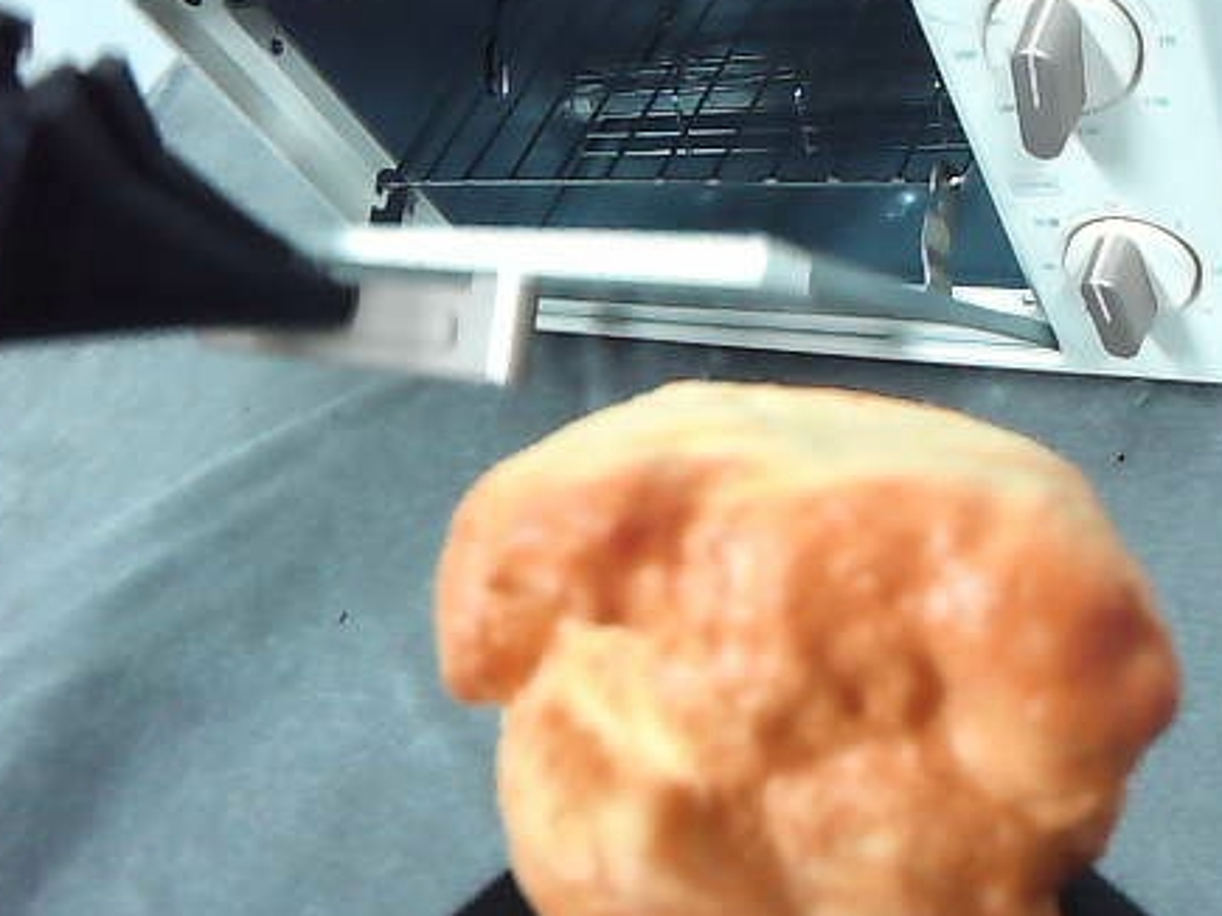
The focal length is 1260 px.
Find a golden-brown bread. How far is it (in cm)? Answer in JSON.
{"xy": [818, 647], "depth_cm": 7.5}
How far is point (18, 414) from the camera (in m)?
0.733
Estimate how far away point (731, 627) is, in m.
0.075
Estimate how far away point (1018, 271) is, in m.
0.397
